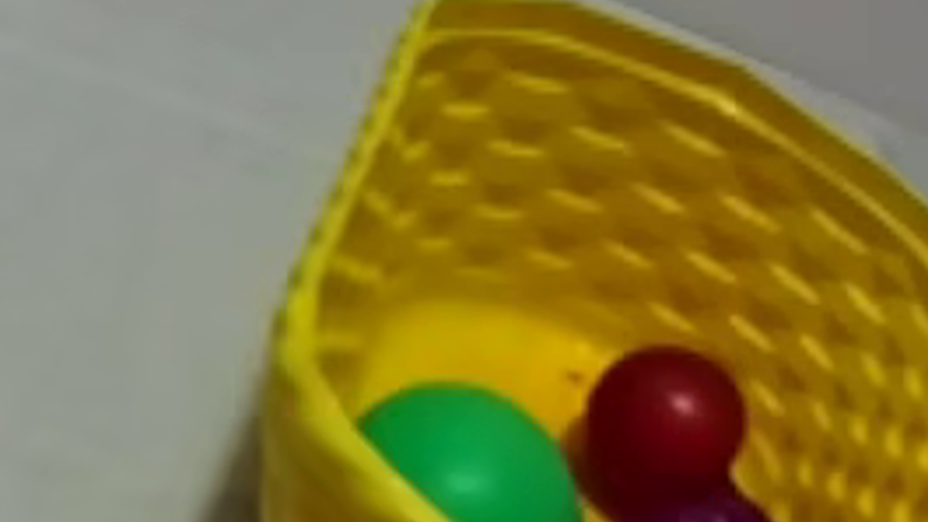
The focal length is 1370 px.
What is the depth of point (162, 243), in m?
0.401
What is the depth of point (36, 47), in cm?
45.5
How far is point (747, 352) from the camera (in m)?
0.391
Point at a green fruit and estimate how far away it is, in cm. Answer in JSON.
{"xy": [456, 436], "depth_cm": 29.6}
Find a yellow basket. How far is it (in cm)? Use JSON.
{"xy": [593, 204], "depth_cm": 39.2}
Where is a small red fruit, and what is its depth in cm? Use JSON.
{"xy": [667, 404], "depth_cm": 35.5}
